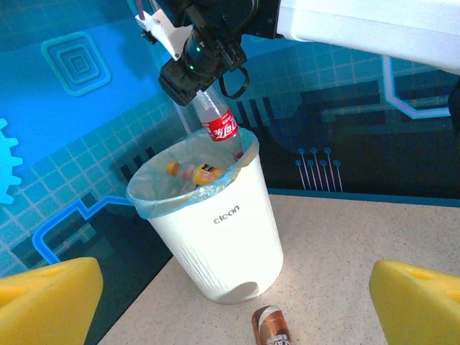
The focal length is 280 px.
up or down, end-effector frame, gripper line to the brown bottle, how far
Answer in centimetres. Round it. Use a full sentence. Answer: In the gripper frame, the brown bottle's up/down displacement from the approach line is 36 cm down.
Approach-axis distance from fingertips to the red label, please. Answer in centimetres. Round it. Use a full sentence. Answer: Looking down the gripper's axis, the fingertips are behind the red label by 41 cm.
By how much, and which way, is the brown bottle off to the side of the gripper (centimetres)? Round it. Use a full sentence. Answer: To line the gripper up with the brown bottle, it needs to move 6 cm right.
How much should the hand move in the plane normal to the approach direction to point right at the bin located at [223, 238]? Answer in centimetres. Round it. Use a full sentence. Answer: To line the gripper up with the bin located at [223, 238] in its own frame, it should move 2 cm left and 25 cm down.
